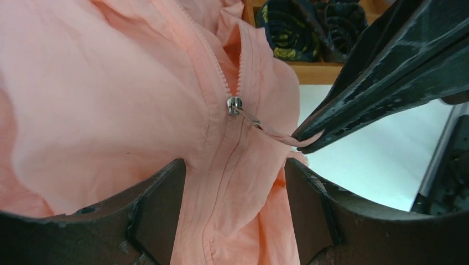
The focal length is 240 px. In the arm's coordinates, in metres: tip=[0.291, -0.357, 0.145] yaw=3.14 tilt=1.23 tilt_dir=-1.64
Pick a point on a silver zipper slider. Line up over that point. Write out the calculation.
Silver zipper slider: at (233, 102)
Where the gripper would land: (229, 169)
Error right in the picture ≈ -0.004 m
Error up in the picture ≈ 0.035 m
Picture right, in the arm's axes = (cos(yaw), sin(yaw)) = (cos(3.14), sin(3.14)) = (-1.000, 0.002)
Picture up, in the arm's axes = (-sin(yaw), cos(yaw)) = (-0.002, -1.000)
Move = error right * picture right + error up * picture up = -0.004 * (-1.000, 0.002) + 0.035 * (-0.002, -1.000) = (0.004, -0.035) m
New position = tip + move = (0.291, -0.357) + (0.004, -0.035) = (0.295, -0.392) m
Distance to move = sqrt(0.004^2 + (-0.035)^2) = 0.035 m
Lined up already (within 0.02 m)? 0.035 >= 0.02, so no
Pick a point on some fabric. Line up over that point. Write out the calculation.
Fabric: at (124, 70)
Where the gripper would land: (229, 169)
Error right in the picture ≈ -0.068 m
Error up in the picture ≈ 0.047 m
Picture right, in the arm's axes = (cos(yaw), sin(yaw)) = (cos(3.14), sin(3.14)) = (-1.000, 0.002)
Picture up, in the arm's axes = (-sin(yaw), cos(yaw)) = (-0.002, -1.000)
Move = error right * picture right + error up * picture up = -0.068 * (-1.000, 0.002) + 0.047 * (-0.002, -1.000) = (0.068, -0.047) m
New position = tip + move = (0.291, -0.357) + (0.068, -0.047) = (0.359, -0.404) m
Distance to move = sqrt(0.068^2 + (-0.047)^2) = 0.083 m
Lined up already (within 0.02 m)? 0.083 >= 0.02, so no
